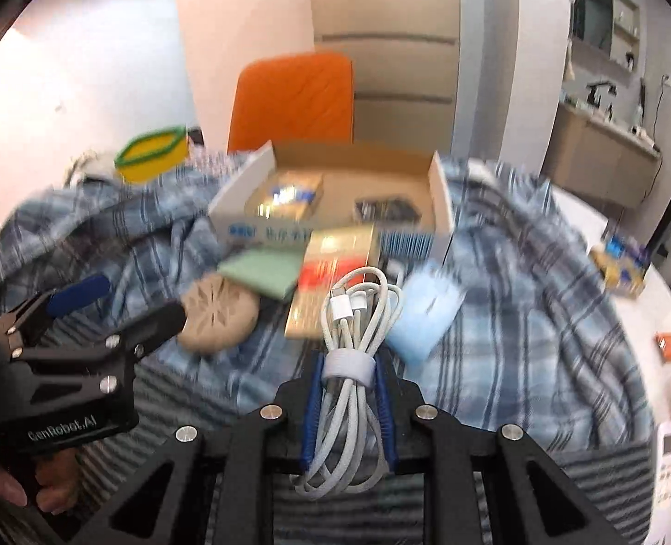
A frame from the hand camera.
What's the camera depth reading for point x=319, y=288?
about 20.3 cm
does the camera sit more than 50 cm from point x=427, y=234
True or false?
false
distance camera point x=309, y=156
about 38.6 cm
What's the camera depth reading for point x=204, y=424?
about 13.4 cm
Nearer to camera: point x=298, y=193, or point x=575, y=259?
point x=575, y=259
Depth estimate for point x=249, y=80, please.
about 60.8 cm
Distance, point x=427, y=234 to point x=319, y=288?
about 10.4 cm
